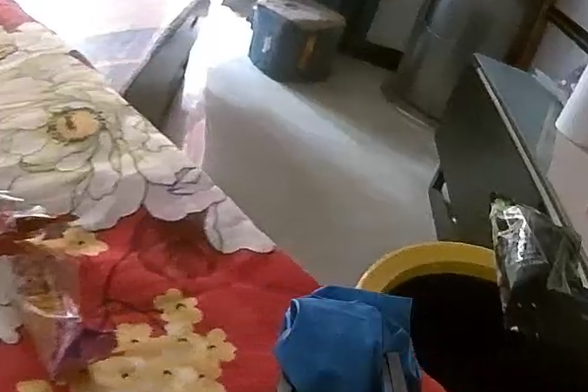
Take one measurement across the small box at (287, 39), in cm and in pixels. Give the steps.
Actual span: about 31.3 cm
Edges: (252, 37), (339, 42)
Apparent span = sqrt((339 - 252)^2 + (42 - 37)^2) = 87 px
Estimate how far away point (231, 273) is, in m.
0.279
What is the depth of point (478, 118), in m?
1.206
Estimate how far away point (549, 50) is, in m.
1.744
